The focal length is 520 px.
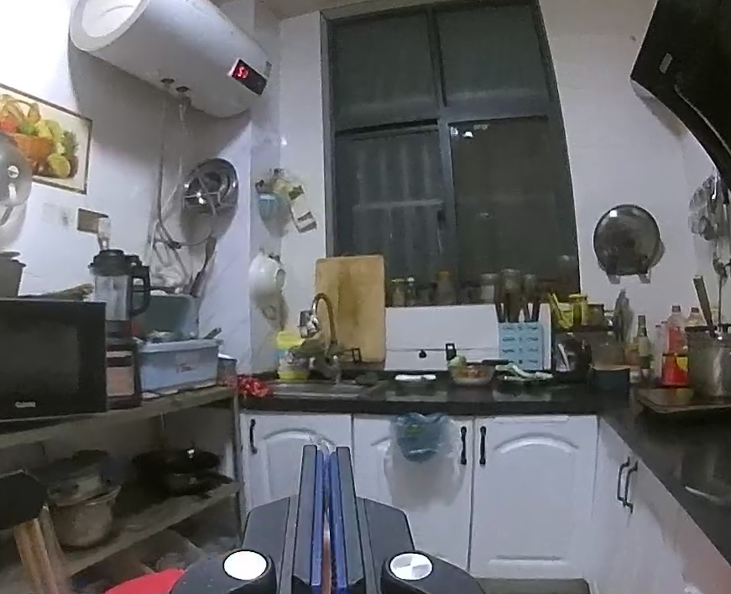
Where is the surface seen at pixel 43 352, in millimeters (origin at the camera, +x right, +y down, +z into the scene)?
(-687, 110, 944)

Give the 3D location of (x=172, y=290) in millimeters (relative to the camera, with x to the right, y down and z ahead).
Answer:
(-727, -31, 1858)

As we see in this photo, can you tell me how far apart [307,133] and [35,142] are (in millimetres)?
1374

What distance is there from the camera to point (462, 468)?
1.611 meters

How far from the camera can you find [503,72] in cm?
234.5

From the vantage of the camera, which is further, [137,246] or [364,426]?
[137,246]

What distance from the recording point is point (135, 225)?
186.4 centimetres

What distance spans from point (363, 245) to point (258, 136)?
2.410 ft

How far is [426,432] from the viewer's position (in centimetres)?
157.7

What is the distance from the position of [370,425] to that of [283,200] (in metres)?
1.186

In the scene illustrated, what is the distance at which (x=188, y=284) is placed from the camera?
6.912 ft

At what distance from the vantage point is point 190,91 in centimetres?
188.8

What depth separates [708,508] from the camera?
535 mm

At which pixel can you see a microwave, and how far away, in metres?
(0, 356), 0.863 metres

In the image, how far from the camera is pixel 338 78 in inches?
102.78

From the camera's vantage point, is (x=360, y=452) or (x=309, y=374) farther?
(x=309, y=374)

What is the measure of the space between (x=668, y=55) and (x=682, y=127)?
98.8cm

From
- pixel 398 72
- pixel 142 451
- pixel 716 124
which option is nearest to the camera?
pixel 716 124
